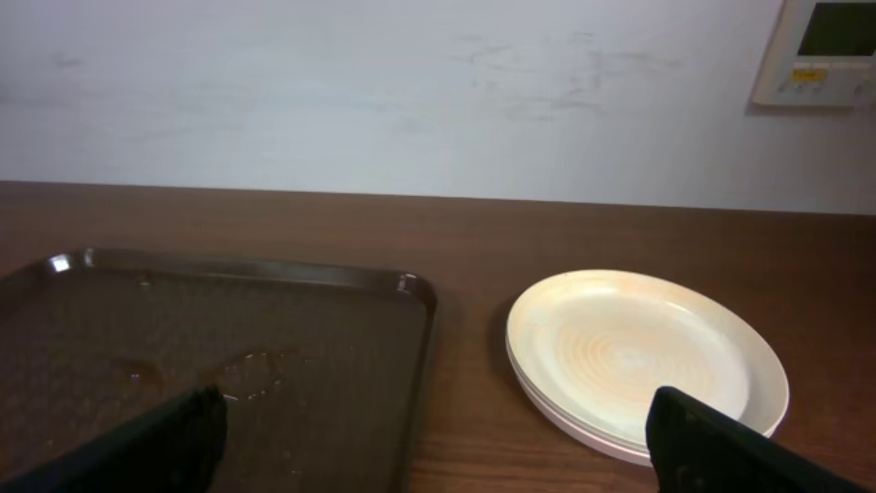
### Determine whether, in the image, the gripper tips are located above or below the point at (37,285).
below

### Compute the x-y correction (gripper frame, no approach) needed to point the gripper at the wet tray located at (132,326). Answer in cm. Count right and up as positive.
(-25.6, -14.6)

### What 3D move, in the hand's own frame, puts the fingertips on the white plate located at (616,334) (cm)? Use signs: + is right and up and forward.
(14.9, -14.9, 23.2)

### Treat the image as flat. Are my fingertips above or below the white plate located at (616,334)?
below

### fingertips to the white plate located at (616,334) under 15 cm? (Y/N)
N

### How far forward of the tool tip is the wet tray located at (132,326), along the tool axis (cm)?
23.6

